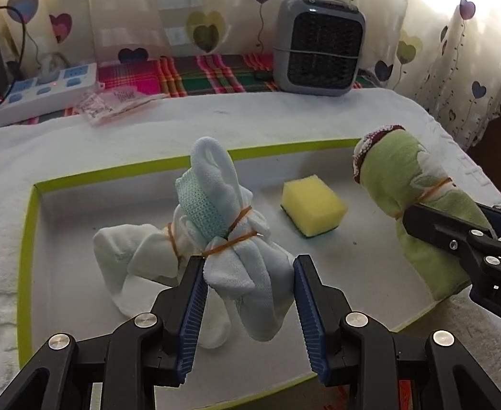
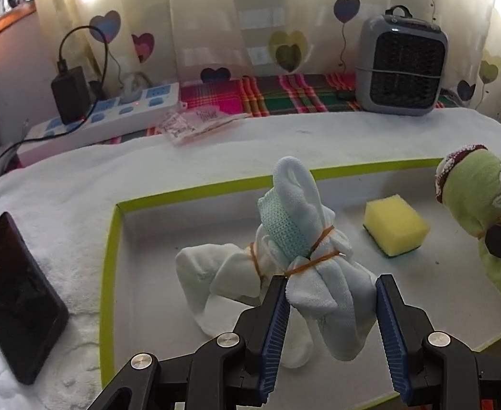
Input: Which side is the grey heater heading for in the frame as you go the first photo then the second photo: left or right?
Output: right
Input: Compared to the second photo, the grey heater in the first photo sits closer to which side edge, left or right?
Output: left
